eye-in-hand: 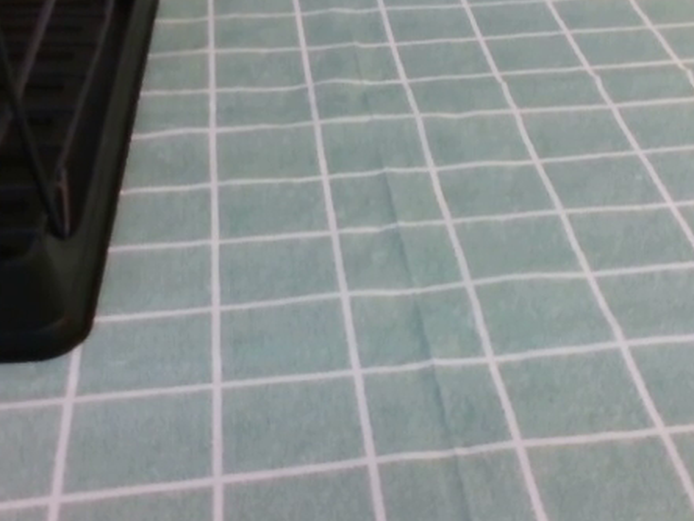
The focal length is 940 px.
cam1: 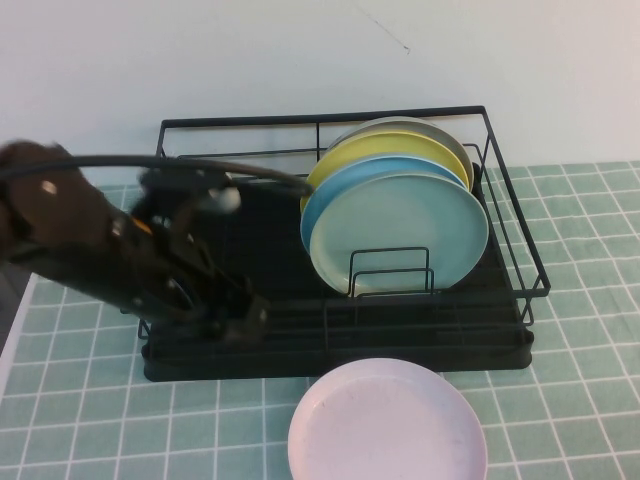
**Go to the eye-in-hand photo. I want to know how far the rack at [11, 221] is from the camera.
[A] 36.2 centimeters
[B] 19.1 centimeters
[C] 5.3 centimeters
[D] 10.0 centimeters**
A

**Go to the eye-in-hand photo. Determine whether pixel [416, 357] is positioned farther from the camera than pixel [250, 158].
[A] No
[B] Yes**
A

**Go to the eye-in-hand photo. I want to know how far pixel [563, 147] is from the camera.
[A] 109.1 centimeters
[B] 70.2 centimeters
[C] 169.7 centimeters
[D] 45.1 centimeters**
D

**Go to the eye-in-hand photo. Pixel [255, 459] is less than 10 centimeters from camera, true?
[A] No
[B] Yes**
A

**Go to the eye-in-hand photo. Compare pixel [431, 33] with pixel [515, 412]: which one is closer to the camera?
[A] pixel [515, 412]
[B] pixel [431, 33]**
A

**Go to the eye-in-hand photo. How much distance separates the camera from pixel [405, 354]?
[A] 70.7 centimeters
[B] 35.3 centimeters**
B

